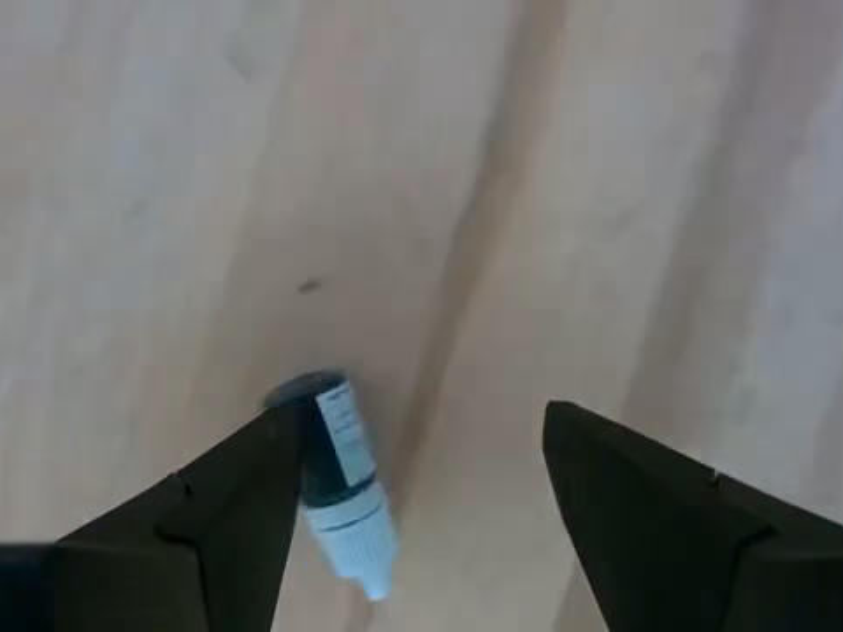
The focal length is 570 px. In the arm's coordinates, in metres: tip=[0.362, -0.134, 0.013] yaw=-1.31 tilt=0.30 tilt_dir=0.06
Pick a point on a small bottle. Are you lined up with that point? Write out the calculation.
Small bottle: at (334, 478)
Going straight down, the gripper lands at: (410, 404)
Gap right in the image ≈ -0.016 m
Gap up in the image ≈ -0.010 m
Image right, in the arm's axes = (cos(yaw), sin(yaw)) = (cos(-1.31), sin(-1.31)) = (0.258, -0.966)
Image up, in the arm's axes = (-sin(yaw), cos(yaw)) = (0.966, 0.258)
Move = gap right × image right + gap up × image up = -0.016 × (0.258, -0.966) + (-0.010) × (0.966, 0.258) = (-0.014, 0.013) m
Target = tip + move = (0.362, -0.134) + (-0.014, 0.013) = (0.348, -0.121) m
Distance to move = √((-0.014)² + 0.013²) = 0.019 m
Lined up (within 0.02 m)? 0.019 < 0.02, so yes
